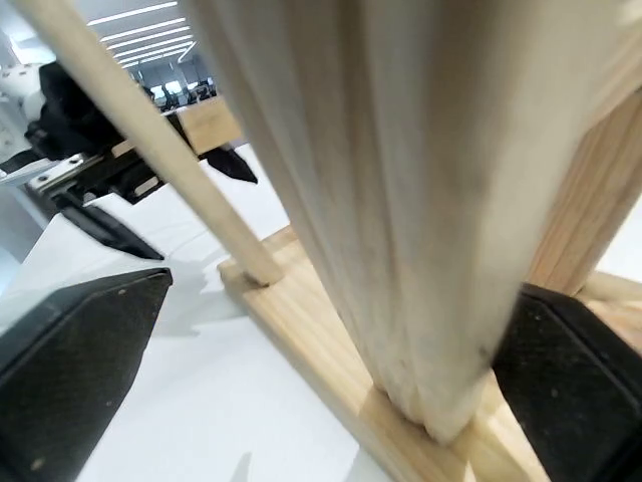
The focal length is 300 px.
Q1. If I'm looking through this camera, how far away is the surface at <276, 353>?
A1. That's 18.9 cm.

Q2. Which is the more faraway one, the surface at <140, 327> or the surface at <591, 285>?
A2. That's the surface at <591, 285>.

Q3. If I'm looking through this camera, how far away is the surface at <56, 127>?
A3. Around 19.6 cm.

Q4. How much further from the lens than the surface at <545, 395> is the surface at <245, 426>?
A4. by 9.1 cm

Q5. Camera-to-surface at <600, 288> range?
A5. Its depth is about 14.7 cm.

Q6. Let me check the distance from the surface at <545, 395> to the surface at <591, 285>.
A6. 12.1 cm

